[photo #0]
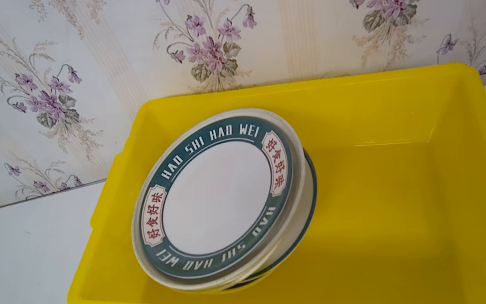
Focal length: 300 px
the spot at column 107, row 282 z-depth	11 inches
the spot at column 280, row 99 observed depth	14 inches
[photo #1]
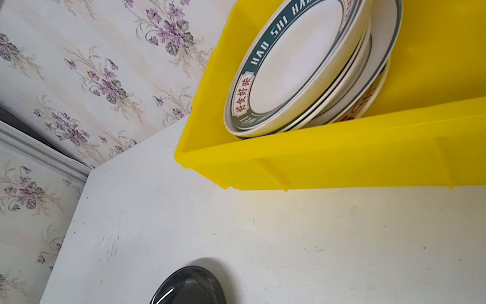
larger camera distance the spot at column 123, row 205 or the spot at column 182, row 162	the spot at column 123, row 205
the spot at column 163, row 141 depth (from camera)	25 inches
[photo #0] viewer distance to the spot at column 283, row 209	10 inches
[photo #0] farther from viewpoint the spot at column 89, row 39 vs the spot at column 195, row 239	the spot at column 89, row 39
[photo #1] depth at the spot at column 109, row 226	24 inches
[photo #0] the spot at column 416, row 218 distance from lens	12 inches
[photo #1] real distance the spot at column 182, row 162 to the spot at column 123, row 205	13 inches
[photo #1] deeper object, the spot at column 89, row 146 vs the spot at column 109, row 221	the spot at column 89, row 146
